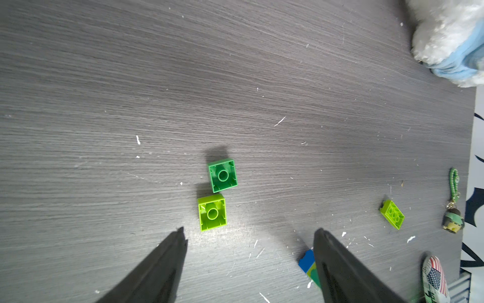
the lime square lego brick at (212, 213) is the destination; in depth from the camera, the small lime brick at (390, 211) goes closer
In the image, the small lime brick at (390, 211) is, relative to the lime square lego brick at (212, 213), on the right.
